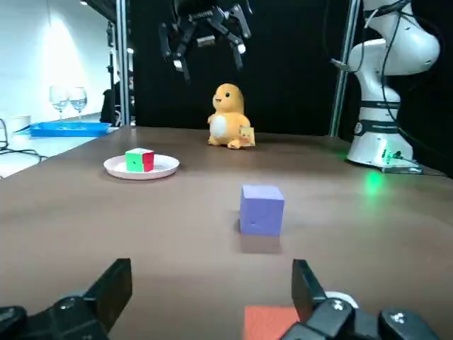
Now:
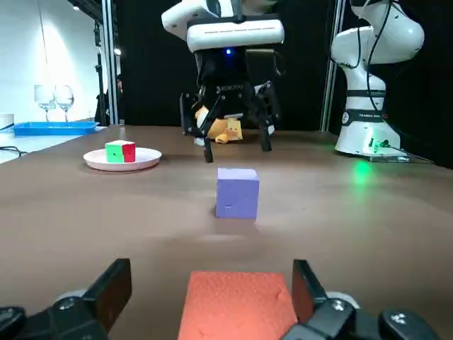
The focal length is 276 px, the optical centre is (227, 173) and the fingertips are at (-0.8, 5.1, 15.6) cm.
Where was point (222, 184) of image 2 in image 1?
[248, 202]
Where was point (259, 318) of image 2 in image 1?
out of view
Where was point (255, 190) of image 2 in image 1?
[280, 209]
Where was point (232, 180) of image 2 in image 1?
[258, 199]
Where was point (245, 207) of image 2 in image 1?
[269, 224]
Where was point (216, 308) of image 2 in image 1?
out of view
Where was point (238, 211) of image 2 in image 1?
[262, 228]
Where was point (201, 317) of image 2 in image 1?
out of view
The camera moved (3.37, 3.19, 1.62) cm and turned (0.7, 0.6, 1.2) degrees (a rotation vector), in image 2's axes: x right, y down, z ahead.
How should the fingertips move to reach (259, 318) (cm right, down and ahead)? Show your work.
In image 1: out of view, so can't triangulate
Depth ≈ 14.3 cm
Right of the camera = (x - centre x) * depth / focal length = (259 - 227) * 14.3 / 276 = 1.7 cm
Down from the camera = (y - centre y) * depth / focal length = (318 - 173) * 14.3 / 276 = 7.5 cm
From the fingertips = (right, down, depth) - fingertips = (1.7, 7.5, 14.3) - (-0.8, 5.1, 15.6) = (2.5, 2.4, -1.3) cm
If I closed now, would that point be between the fingertips? no
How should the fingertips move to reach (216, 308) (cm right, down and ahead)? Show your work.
In image 1: out of view, so can't triangulate
Depth ≈ 14.9 cm
Right of the camera = (x - centre x) * depth / focal length = (216 - 227) * 14.9 / 276 = -0.6 cm
Down from the camera = (y - centre y) * depth / focal length = (308 - 173) * 14.9 / 276 = 7.3 cm
From the fingertips = (right, down, depth) - fingertips = (-0.6, 7.3, 14.9) - (-0.8, 5.1, 15.6) = (0.2, 2.2, -0.7) cm
If I closed now, would that point be between the fingertips? no
